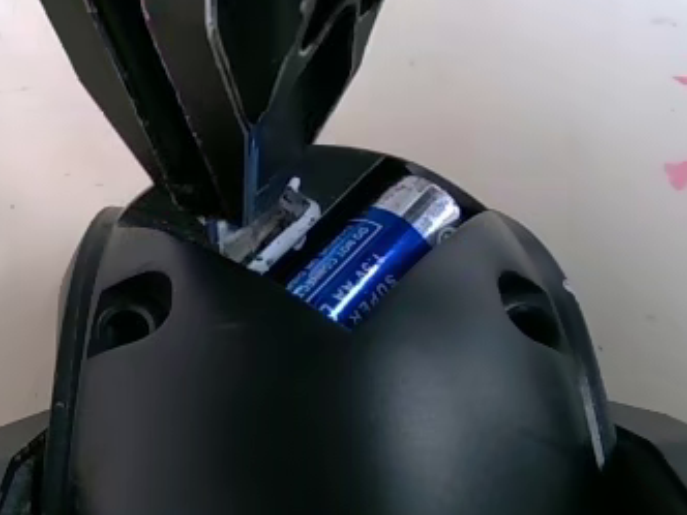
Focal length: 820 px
[request] Is distance camera to point (67,23) smaller than 0.047 m?
[reply] No.
[request] Next, the distance between point (67,23) and point (685,394). A rough figure will do.
[reply] They're about 0.09 m apart.
[request] How far is point (534,307) from where the picture was taken? A rough figure will do.
[reply] Depth: 0.09 m.
[request] For this image, determine the depth of point (685,394). A rough figure will do.
[reply] Around 0.11 m.
[request] Which object, point (42,228) or point (94,1), has more distance to the camera?
[reply] point (42,228)
